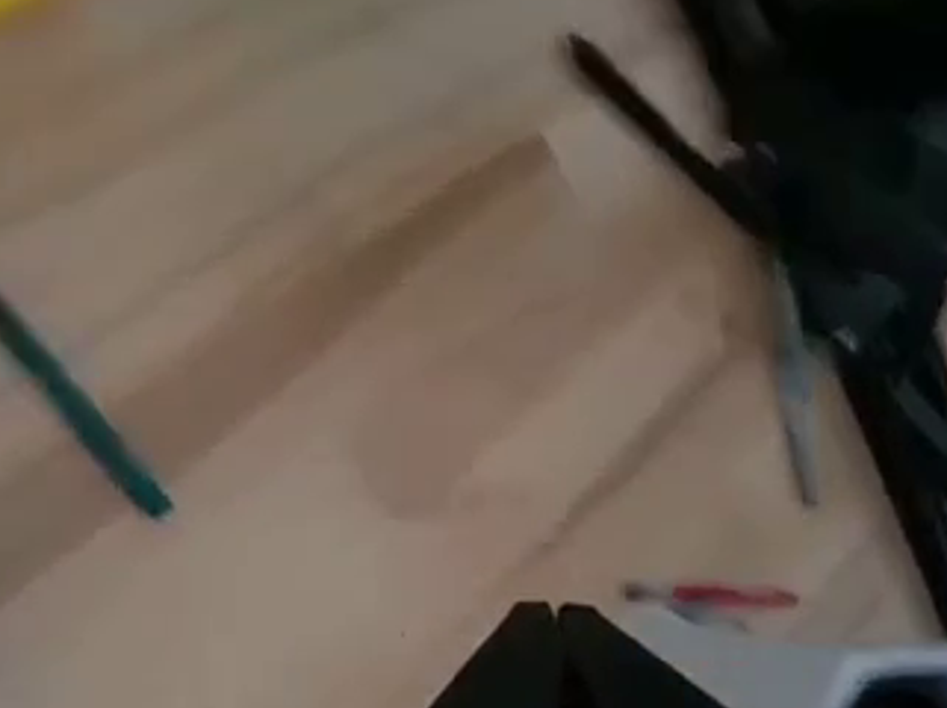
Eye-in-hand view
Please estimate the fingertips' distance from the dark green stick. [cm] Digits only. 22.9
